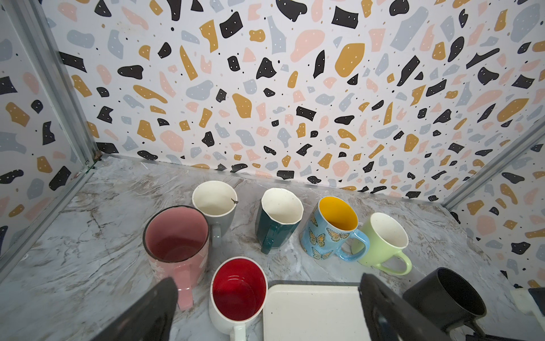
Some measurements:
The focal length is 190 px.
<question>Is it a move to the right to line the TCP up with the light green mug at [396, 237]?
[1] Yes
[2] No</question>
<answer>1</answer>
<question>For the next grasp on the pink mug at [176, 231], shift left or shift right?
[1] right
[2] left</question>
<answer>2</answer>
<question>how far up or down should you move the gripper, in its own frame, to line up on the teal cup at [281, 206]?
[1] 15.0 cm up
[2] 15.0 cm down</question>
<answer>2</answer>
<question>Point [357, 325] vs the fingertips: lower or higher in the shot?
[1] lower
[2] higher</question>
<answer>1</answer>
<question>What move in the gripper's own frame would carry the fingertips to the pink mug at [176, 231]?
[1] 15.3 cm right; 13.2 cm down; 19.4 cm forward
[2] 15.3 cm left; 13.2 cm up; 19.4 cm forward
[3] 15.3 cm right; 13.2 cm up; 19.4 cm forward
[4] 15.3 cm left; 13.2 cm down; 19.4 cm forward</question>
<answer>4</answer>
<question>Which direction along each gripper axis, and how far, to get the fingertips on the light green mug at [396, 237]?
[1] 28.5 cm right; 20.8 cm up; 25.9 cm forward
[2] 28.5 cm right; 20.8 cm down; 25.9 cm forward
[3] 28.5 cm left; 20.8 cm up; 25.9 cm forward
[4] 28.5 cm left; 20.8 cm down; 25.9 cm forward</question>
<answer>2</answer>
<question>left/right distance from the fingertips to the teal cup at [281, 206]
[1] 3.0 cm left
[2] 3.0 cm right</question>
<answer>2</answer>
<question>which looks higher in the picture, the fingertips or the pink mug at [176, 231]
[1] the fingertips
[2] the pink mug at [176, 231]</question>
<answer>2</answer>
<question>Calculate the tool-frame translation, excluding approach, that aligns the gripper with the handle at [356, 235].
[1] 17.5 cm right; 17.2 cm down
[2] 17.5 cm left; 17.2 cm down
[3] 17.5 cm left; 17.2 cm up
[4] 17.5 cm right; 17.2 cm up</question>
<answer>1</answer>
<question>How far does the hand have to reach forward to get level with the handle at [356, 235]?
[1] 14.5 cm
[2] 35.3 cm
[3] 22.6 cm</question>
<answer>3</answer>
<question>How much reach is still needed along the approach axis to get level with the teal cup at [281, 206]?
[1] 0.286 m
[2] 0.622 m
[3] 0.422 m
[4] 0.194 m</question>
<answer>1</answer>
